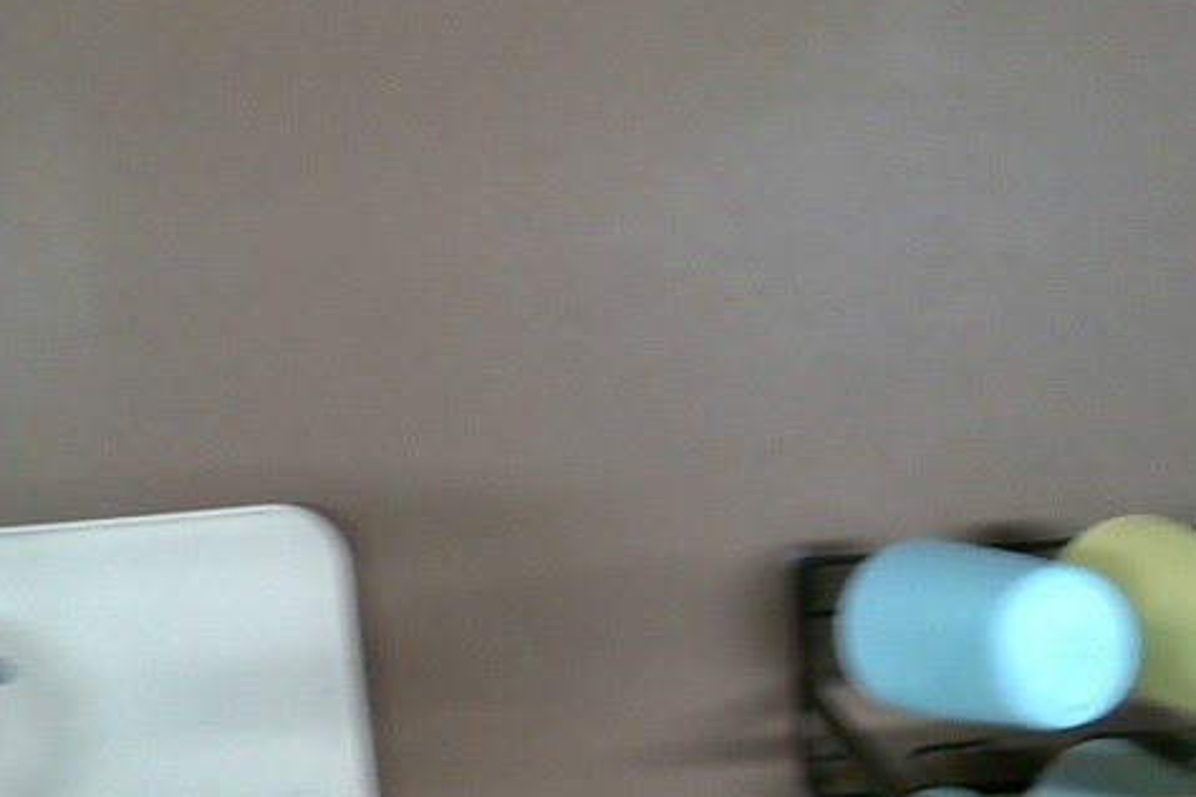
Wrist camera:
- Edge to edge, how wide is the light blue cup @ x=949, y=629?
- It's about 6.5 cm across.
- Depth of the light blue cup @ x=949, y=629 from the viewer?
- Roughly 36.3 cm from the viewpoint.
